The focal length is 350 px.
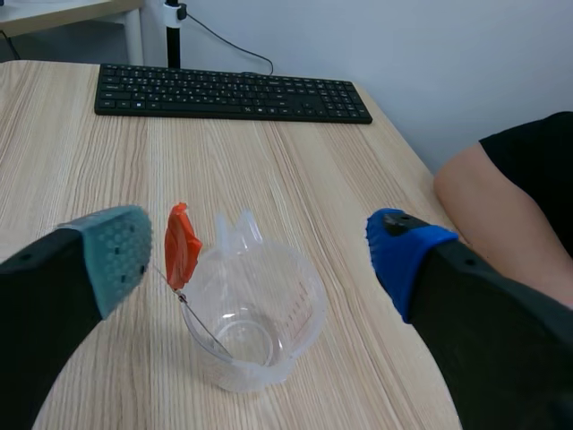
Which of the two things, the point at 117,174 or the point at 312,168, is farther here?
the point at 312,168

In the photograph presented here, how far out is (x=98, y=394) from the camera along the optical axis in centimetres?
24.3

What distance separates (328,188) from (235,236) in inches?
7.93

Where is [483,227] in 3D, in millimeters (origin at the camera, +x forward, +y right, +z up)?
(406, 223, -16)

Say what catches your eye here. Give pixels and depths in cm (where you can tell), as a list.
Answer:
- beaker [252,321]
- red clip [181,245]
- black keyboard [234,90]: 54.0 cm

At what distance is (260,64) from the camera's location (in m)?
0.75

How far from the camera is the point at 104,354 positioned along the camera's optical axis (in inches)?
10.33

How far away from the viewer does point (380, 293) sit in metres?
0.35

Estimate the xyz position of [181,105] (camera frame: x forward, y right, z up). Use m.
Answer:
(0.492, -0.156, 0.152)

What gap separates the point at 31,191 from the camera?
355 mm

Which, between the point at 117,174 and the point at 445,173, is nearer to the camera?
the point at 117,174

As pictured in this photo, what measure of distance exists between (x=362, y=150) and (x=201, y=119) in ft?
0.78

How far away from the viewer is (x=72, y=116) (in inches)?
17.66

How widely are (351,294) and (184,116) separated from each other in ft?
1.09

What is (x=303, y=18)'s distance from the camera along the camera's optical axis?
656 millimetres

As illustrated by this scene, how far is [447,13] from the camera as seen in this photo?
0.55 meters

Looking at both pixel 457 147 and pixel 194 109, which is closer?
pixel 194 109

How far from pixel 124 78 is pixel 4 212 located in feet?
0.86
